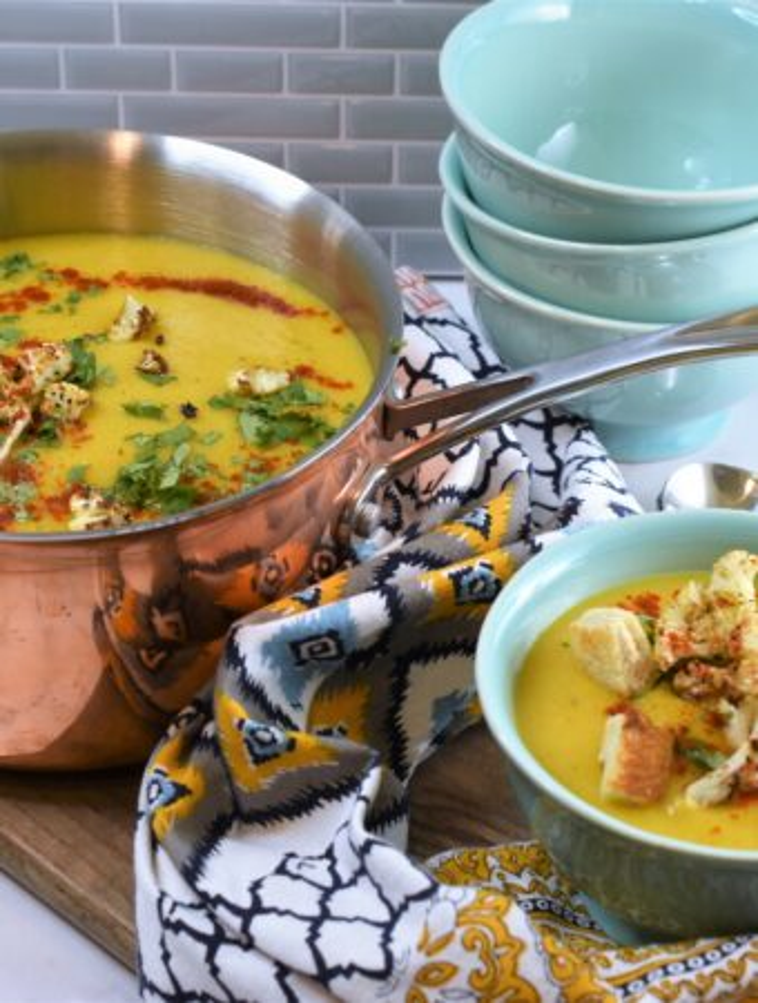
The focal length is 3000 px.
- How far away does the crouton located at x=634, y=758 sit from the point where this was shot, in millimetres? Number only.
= 811
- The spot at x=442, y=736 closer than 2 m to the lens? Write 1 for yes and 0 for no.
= 1
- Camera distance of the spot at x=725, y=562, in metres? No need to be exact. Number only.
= 0.86
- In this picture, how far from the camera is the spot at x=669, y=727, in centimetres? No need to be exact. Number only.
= 83
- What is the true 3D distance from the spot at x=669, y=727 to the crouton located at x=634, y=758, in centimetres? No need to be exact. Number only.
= 3
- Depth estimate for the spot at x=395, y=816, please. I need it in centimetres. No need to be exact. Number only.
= 87
